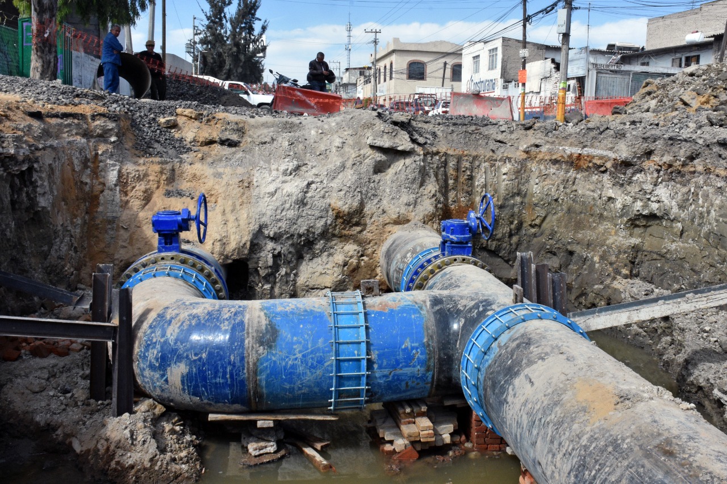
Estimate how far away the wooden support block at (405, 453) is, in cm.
517.2
